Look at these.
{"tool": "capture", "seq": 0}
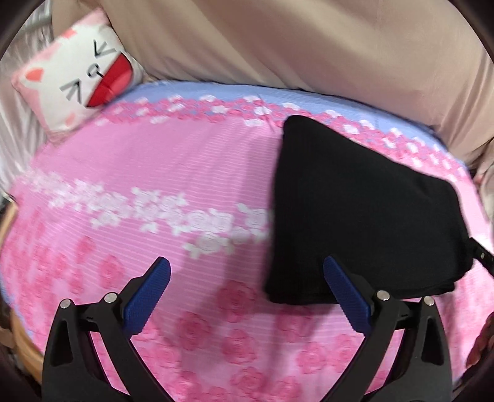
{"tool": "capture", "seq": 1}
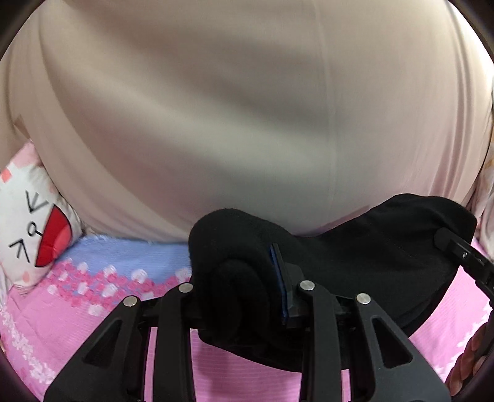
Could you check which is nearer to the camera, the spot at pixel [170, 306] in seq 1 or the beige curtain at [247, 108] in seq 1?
spot at pixel [170, 306] in seq 1
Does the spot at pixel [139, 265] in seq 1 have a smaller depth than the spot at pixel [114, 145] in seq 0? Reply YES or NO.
NO
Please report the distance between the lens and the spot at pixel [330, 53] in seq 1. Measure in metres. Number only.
0.137
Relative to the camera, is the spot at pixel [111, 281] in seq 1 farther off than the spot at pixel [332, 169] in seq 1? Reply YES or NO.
YES
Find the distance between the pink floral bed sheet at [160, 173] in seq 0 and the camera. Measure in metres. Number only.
0.244
